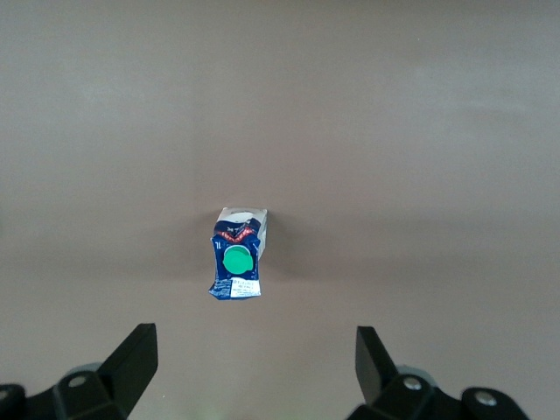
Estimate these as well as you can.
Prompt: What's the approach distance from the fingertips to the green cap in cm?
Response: 23.0 cm

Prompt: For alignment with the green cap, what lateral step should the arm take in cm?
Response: 3.8 cm to the left

